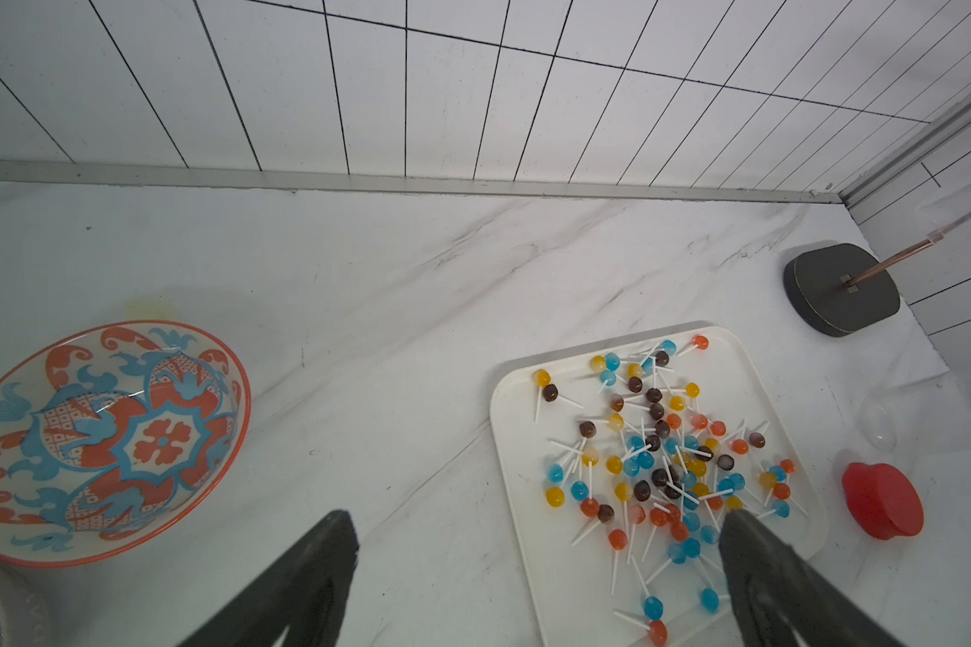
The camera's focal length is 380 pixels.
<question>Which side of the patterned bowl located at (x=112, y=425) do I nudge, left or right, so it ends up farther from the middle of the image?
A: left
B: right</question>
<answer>B</answer>
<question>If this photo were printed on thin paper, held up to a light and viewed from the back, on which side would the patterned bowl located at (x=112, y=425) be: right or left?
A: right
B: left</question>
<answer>A</answer>
